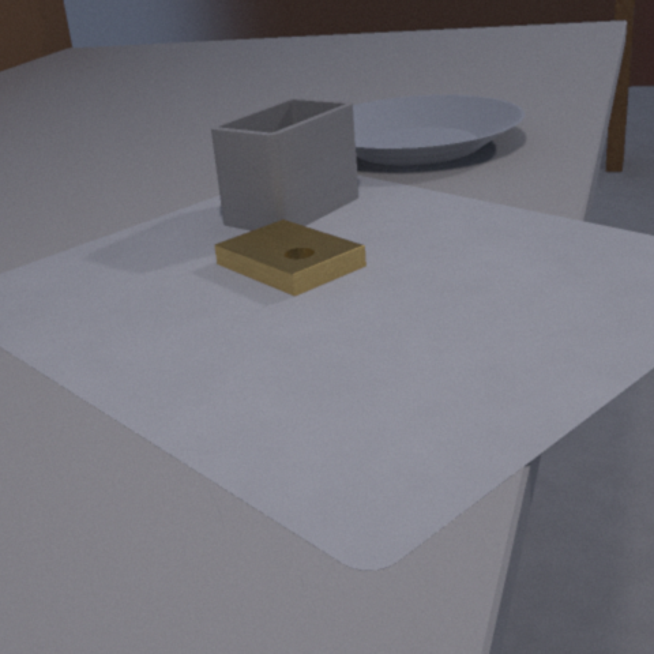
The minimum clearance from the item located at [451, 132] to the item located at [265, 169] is 39 mm.
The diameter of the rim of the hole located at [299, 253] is 19 mm.
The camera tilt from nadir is 64 deg.
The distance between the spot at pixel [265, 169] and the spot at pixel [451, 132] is 265 mm.
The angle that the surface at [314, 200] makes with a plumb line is 0 deg.
